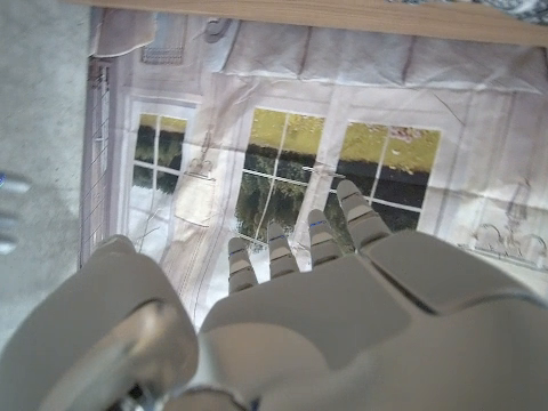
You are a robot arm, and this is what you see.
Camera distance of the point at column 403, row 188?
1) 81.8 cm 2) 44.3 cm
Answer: 2
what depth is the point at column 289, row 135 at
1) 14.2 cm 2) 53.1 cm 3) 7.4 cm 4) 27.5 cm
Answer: 2
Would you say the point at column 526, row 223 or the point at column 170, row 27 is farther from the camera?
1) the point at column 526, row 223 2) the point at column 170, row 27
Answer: 2
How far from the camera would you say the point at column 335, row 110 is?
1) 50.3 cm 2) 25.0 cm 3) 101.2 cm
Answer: 1
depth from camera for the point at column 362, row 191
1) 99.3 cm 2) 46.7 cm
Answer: 2
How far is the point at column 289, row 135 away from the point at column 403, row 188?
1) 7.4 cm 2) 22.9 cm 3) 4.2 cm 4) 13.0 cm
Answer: 2
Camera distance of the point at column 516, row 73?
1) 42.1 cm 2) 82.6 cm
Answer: 1
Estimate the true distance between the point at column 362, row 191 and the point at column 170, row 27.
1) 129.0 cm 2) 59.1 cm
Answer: 2
